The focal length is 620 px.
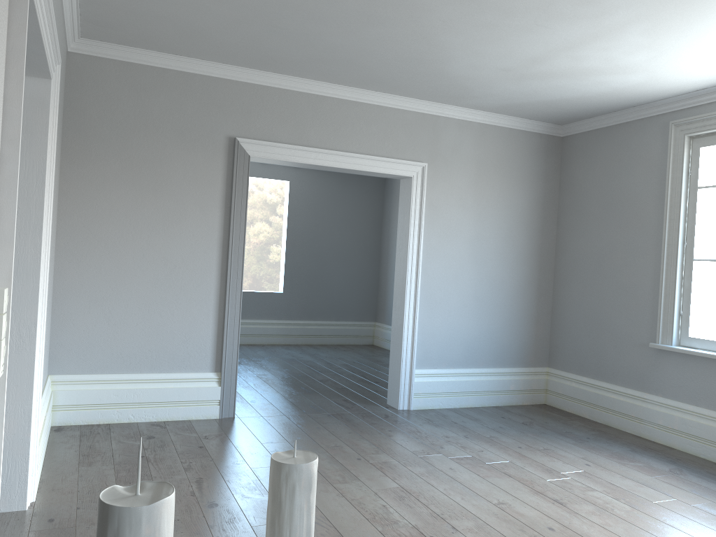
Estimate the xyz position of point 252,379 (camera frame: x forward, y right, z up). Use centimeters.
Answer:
(647, -110, -120)

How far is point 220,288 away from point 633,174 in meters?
3.60

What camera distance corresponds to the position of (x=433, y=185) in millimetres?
5594

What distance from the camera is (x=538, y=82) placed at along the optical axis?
473 centimetres

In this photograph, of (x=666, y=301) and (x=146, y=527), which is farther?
(x=666, y=301)

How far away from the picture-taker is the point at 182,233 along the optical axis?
4735 mm

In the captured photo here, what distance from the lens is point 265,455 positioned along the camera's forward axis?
13.1 ft

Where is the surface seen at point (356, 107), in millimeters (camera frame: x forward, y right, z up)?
(5278, -9, 1338)

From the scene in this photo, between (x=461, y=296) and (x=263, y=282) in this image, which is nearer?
(x=461, y=296)

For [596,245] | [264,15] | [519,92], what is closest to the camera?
[264,15]

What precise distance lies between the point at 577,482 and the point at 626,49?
9.01 ft

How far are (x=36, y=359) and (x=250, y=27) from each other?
2.36 metres

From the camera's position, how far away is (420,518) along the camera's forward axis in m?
3.15

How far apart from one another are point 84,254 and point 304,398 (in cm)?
235

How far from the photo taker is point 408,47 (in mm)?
4142

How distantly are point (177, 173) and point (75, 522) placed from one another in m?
2.63

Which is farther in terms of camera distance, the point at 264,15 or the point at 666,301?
the point at 666,301

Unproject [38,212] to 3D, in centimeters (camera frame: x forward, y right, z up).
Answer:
(296, -152, 25)

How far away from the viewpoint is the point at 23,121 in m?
2.92

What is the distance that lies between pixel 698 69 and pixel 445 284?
8.48 ft

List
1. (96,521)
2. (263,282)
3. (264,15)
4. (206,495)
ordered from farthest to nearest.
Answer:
(263,282) > (264,15) > (206,495) > (96,521)

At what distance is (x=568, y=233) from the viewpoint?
6.01 metres

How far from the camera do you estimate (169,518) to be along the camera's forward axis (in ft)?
0.77
